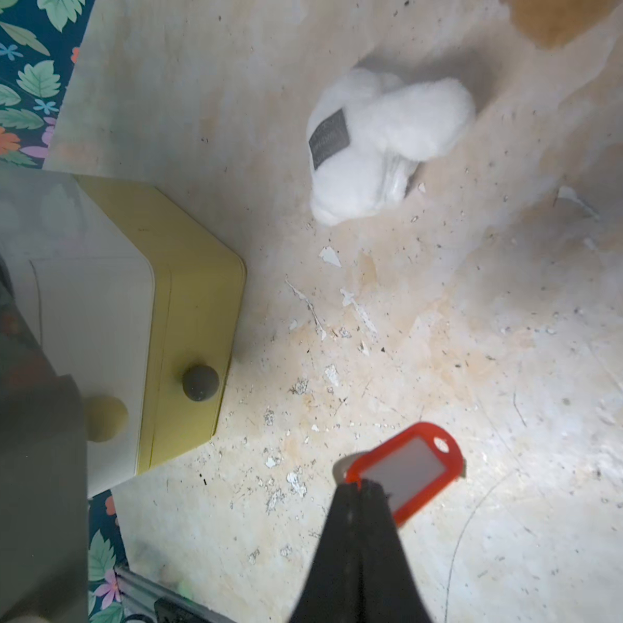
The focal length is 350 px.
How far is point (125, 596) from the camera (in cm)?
64.2
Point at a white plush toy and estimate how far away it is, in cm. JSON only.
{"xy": [380, 126], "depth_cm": 16.0}
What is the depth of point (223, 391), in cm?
34.4
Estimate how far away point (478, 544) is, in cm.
19.8
